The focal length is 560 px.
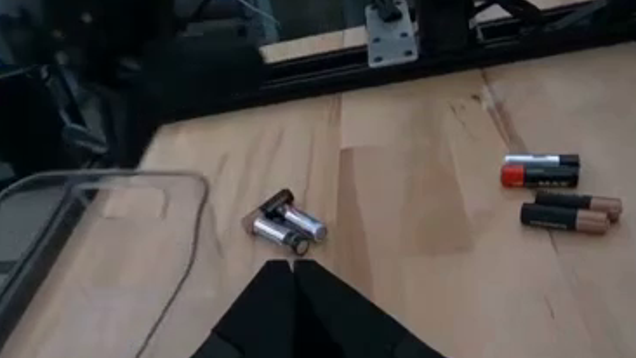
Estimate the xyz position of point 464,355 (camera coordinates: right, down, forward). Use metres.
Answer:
(0.080, 0.098, 0.325)

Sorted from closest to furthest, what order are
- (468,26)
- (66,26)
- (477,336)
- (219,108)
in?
(66,26)
(477,336)
(468,26)
(219,108)

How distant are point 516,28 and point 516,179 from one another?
256mm

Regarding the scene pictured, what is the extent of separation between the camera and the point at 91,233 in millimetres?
495

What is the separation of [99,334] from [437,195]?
272mm

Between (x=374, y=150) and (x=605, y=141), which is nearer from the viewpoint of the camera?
(x=605, y=141)

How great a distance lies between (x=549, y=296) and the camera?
1.144 feet

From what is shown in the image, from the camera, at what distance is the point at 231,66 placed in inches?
11.32

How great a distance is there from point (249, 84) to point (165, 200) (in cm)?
25.1

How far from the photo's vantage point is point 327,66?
64.9cm

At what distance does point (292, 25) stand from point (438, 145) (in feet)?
8.81

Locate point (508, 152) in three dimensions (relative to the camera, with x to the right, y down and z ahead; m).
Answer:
(0.149, -0.021, 0.475)

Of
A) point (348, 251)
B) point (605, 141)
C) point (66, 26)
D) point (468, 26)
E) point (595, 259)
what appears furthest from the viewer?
point (468, 26)

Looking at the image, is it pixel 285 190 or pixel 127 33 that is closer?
pixel 127 33

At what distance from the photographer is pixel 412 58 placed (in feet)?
2.00

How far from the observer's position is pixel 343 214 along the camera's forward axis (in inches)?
17.65

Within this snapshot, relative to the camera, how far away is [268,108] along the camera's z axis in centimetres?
63.1

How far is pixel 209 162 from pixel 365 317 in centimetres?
49.3

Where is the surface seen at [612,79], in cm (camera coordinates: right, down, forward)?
(25.6, -8.8, 53.8)

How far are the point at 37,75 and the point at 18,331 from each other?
6.671ft

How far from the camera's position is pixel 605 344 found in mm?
317

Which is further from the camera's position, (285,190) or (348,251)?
(285,190)

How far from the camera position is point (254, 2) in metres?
2.92
